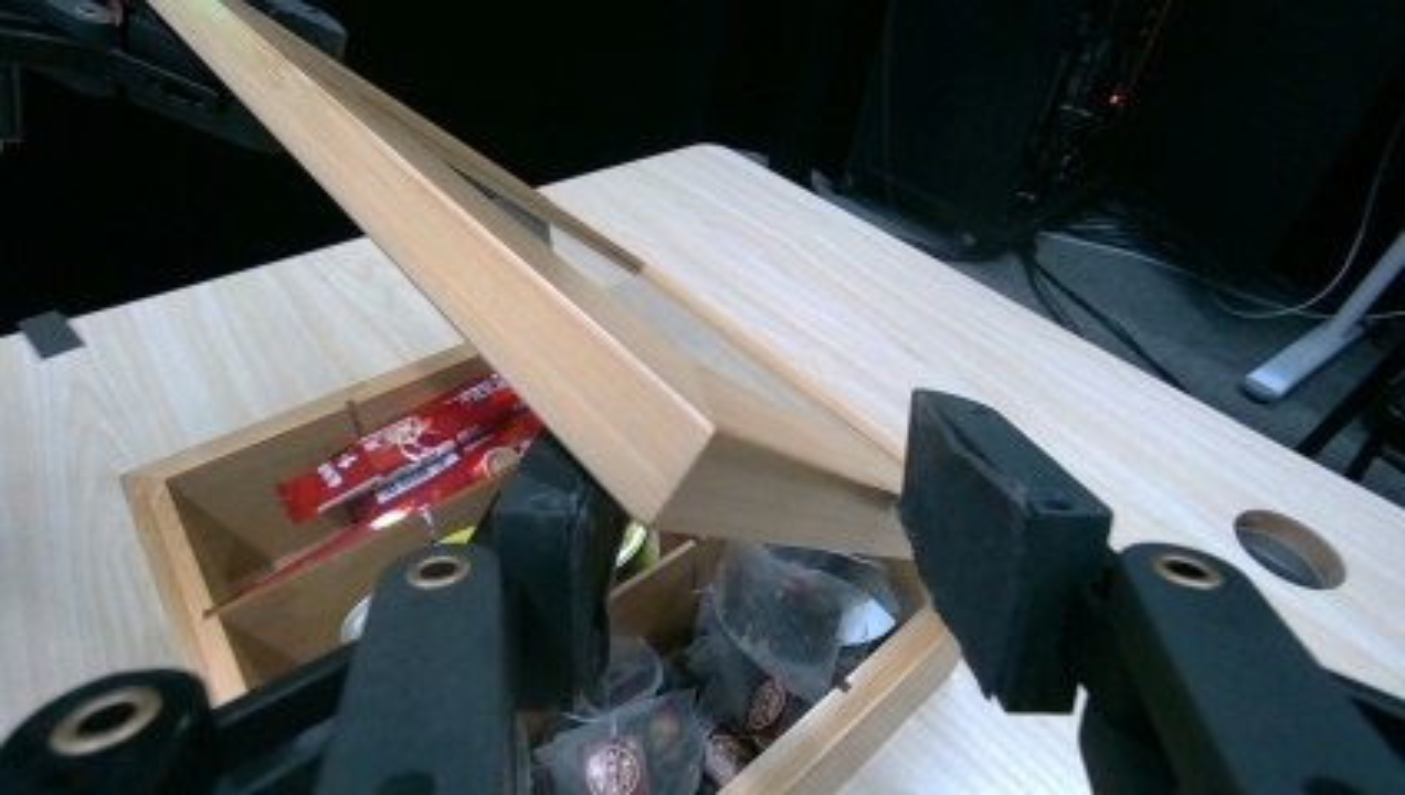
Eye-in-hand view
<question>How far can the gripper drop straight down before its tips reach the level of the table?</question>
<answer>0.204 metres</answer>
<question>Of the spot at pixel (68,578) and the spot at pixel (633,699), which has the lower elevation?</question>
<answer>the spot at pixel (68,578)</answer>
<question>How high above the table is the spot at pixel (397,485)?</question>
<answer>0.067 metres</answer>
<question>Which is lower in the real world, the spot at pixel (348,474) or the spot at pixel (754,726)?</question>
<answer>the spot at pixel (754,726)</answer>
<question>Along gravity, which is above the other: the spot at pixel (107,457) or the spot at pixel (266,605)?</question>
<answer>the spot at pixel (266,605)</answer>
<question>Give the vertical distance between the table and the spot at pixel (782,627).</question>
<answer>0.069 metres</answer>
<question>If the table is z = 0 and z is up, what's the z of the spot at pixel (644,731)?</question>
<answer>0.054 metres</answer>
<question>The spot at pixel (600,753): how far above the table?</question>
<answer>0.059 metres</answer>
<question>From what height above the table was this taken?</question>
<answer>0.283 metres</answer>
